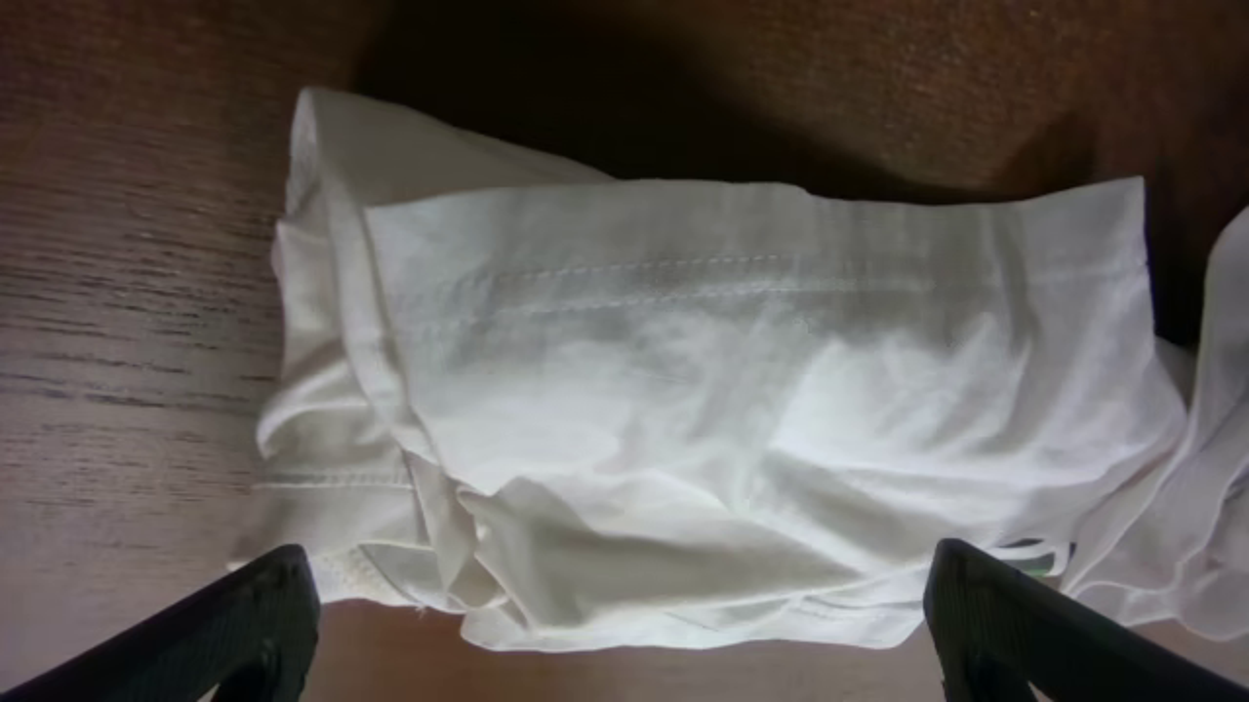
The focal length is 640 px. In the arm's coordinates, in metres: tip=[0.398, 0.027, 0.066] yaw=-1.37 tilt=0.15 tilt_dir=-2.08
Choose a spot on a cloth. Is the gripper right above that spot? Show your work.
Cloth: at (652, 408)
Spot straight below the gripper: (601, 417)
Error right in the image ~ 0.010 m
Error up in the image ~ 0.000 m
Image right, in the arm's axes = (cos(yaw), sin(yaw)) = (cos(-1.37), sin(-1.37)) = (0.199, -0.980)
Image up, in the arm's axes = (-sin(yaw), cos(yaw)) = (0.980, 0.199)
Move = error right * image right + error up * image up = 0.010 * (0.199, -0.980) + 0.000 * (0.980, 0.199) = (0.002, -0.010) m
Target = tip + move = (0.398, 0.027) + (0.002, -0.010) = (0.400, 0.017) m
Distance to move = sqrt(0.002**2 + (-0.010)**2) = 0.010 m
Lined up (within 0.02 m)? 0.010 < 0.02, so yes
